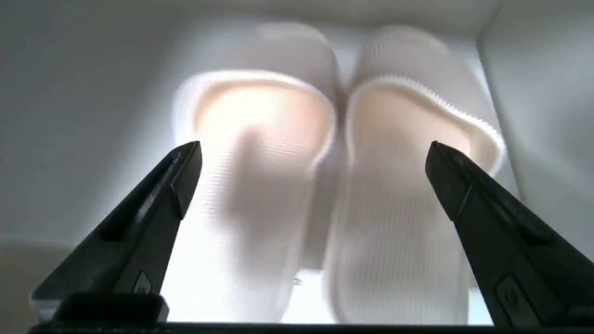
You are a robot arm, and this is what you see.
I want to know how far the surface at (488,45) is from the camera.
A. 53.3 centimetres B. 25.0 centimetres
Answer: B
